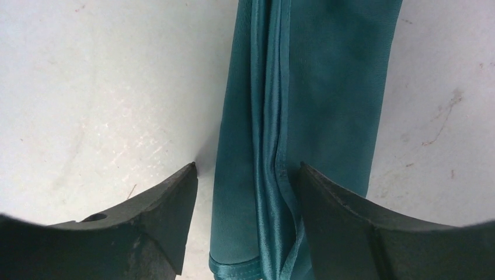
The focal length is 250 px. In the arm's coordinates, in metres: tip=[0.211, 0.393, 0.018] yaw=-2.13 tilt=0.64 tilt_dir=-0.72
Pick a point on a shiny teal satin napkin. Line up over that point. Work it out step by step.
Shiny teal satin napkin: pixel (327, 117)
Where the gripper would land: (246, 168)
Offset right in the image ≈ 0.050 m
Offset up in the image ≈ 0.030 m
Image right, in the arm's axes = (cos(yaw), sin(yaw)) = (cos(-2.13), sin(-2.13)) = (-0.531, -0.848)
Image up, in the arm's axes = (-sin(yaw), cos(yaw)) = (0.848, -0.531)
Move = offset right × image right + offset up × image up = 0.050 × (-0.531, -0.848) + 0.030 × (0.848, -0.531) = (-0.001, -0.058) m
Goal = tip + move = (0.211, 0.393) + (-0.001, -0.058) = (0.210, 0.335) m
Length of the move = √((-0.001)² + (-0.058)²) = 0.058 m
Already lined up (within 0.02 m)? 0.058 ≥ 0.02, so no
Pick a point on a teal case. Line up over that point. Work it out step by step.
Teal case: pixel (327, 87)
Where the gripper would land: (246, 168)
Offset right in the image ≈ 0.049 m
Offset up in the image ≈ 0.047 m
Image right, in the arm's axes = (cos(yaw), sin(yaw)) = (cos(-2.13), sin(-2.13)) = (-0.531, -0.848)
Image up, in the arm's axes = (-sin(yaw), cos(yaw)) = (0.848, -0.531)
Move = offset right × image right + offset up × image up = 0.049 × (-0.531, -0.848) + 0.047 × (0.848, -0.531) = (0.014, -0.067) m
Goal = tip + move = (0.211, 0.393) + (0.014, -0.067) = (0.225, 0.326) m
Length of the move = √(0.014² + (-0.067)²) = 0.068 m
Already lined up (within 0.02 m)? 0.068 ≥ 0.02, so no
